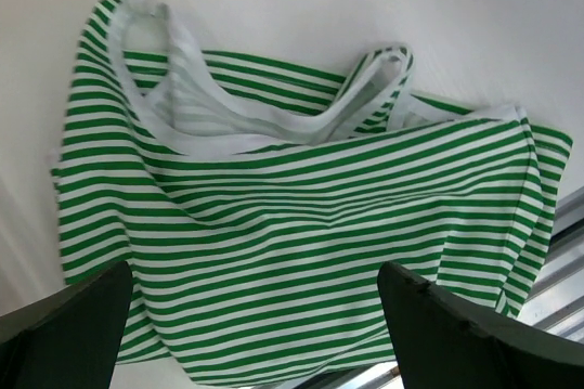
1. What's the sideways correction so the jaws line up with the striped cloth located at column 256, row 184?
left by 0.4cm
2. how far is the striped cloth located at column 256, row 184 in front of gripper along the direction its pointing
A) 22.3cm
B) 11.3cm
C) 31.3cm
D) 15.9cm
B
